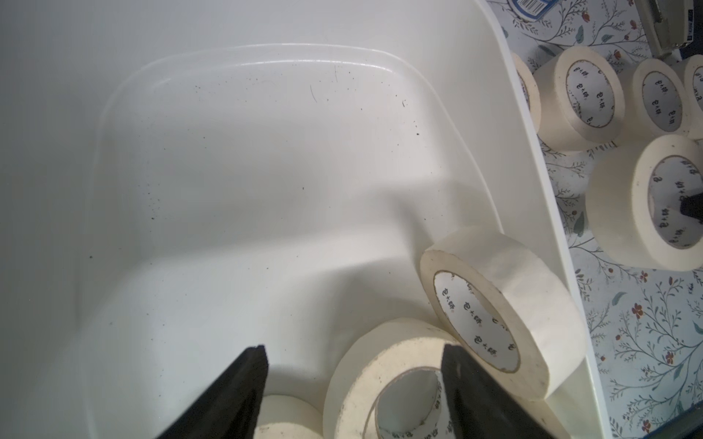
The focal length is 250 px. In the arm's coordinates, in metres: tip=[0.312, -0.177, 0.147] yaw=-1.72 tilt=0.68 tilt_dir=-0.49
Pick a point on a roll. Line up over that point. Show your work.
Roll: at (577, 81)
Where the gripper would land: (313, 305)
Error right in the picture ≈ 0.337 m
Error up in the picture ≈ 0.254 m
Picture right, in the arm's axes = (cos(yaw), sin(yaw)) = (cos(-1.72), sin(-1.72)) = (-0.149, -0.989)
Picture up, in the arm's axes = (-sin(yaw), cos(yaw)) = (0.989, -0.149)
Move = error right × picture right + error up × picture up = 0.337 × (-0.149, -0.989) + 0.254 × (0.989, -0.149) = (0.201, -0.371) m
New position = tip + move = (0.312, -0.177) + (0.201, -0.371) = (0.513, -0.548) m
Distance to move = √(0.201² + (-0.371)²) = 0.422 m
Lined up before moving (within 0.02 m)? 0.422 ≥ 0.02, so no
